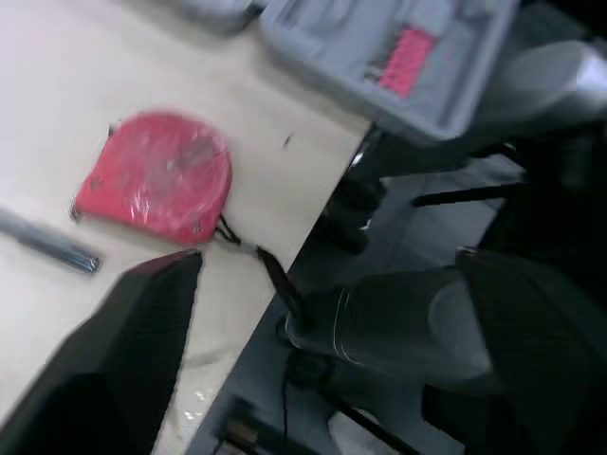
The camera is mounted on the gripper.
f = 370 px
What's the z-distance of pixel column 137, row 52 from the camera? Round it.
0.19 m
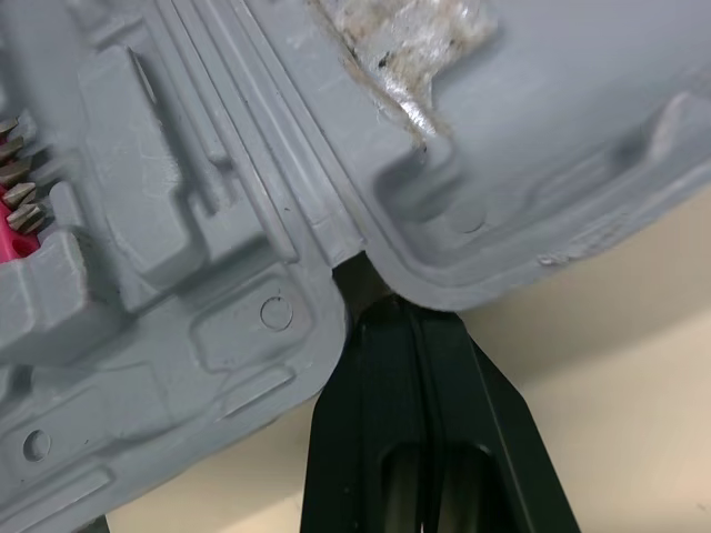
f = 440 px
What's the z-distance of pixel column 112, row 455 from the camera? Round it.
0.09 m
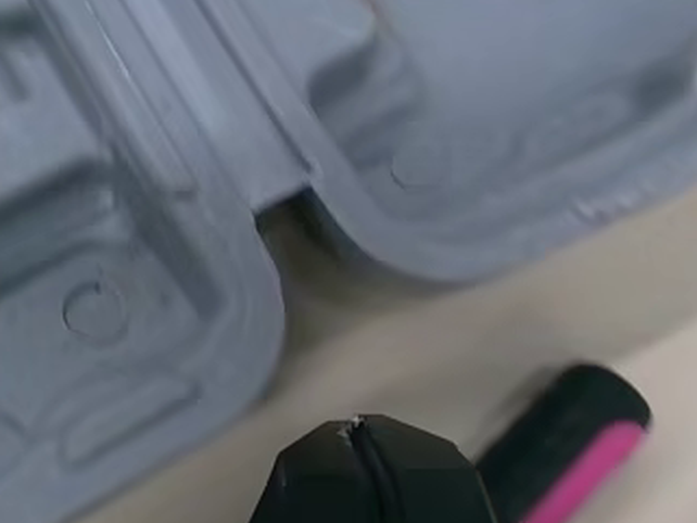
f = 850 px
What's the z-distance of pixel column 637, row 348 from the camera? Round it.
0.12 m
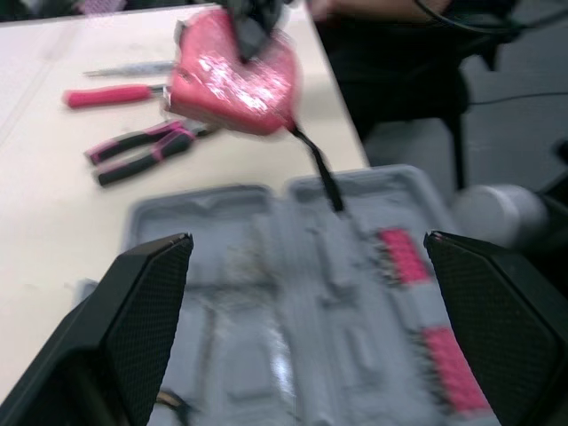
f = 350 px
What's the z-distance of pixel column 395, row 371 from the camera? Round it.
0.20 m
